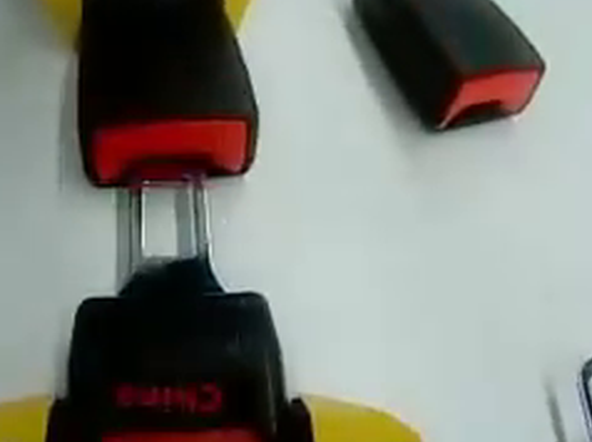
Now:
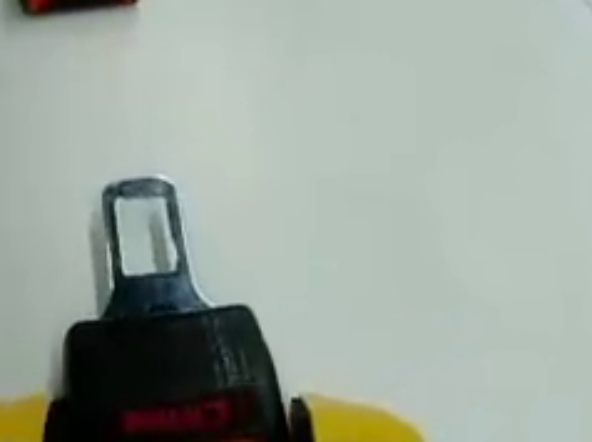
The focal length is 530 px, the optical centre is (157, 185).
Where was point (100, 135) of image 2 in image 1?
[539, 285]
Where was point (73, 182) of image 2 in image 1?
[534, 343]
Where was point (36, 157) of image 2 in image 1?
[499, 318]
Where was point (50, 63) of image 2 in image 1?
[469, 193]
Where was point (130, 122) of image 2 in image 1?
[554, 267]
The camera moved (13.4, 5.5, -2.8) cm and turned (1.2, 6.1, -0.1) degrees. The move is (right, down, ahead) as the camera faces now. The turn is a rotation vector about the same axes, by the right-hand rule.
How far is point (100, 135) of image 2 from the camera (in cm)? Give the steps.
Same point in image 1: (539, 285)
Lens distortion: too large to triangulate
Estimated depth ≈ 18.4 cm
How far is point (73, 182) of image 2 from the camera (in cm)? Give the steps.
Same point in image 1: (534, 343)
Lens distortion: too large to triangulate
Estimated depth ≈ 17.2 cm
